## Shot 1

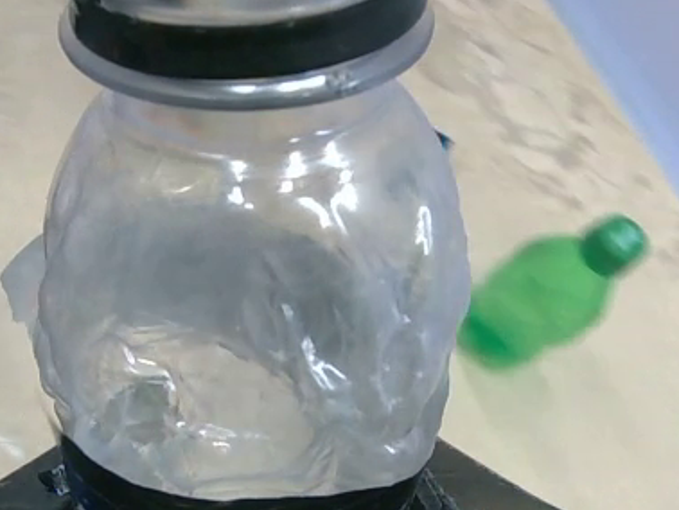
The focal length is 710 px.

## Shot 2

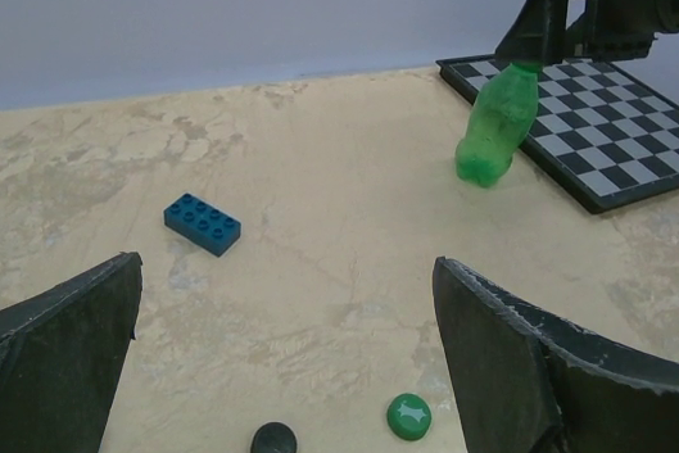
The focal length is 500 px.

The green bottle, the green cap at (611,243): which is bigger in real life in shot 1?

green bottle

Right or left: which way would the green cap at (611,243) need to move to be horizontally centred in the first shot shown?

left

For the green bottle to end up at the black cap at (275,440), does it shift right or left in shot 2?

left

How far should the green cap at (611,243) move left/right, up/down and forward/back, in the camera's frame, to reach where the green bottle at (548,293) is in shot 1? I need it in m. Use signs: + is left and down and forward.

(0.018, 0.026, 0.042)

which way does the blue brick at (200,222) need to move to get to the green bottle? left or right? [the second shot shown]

right

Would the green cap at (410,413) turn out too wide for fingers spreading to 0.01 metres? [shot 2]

yes

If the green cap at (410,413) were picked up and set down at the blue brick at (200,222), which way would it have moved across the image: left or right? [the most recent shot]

left

